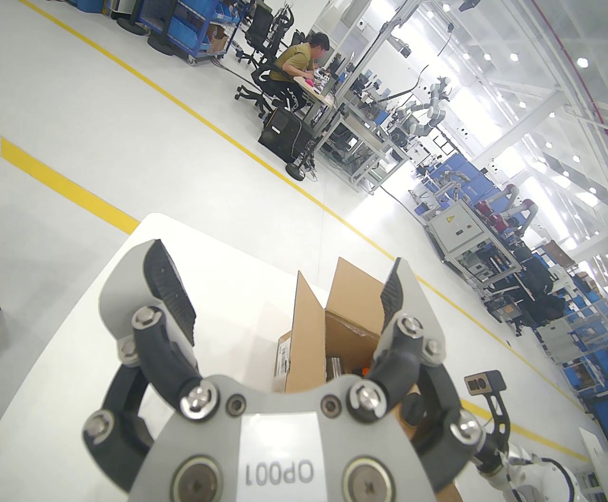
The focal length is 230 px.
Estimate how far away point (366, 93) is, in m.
3.666
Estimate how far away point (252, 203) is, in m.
1.887
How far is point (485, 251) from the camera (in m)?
4.178
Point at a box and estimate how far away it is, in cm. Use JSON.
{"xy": [345, 330], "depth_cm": 45.9}
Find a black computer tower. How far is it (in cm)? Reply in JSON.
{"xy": [286, 135], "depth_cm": 254.5}
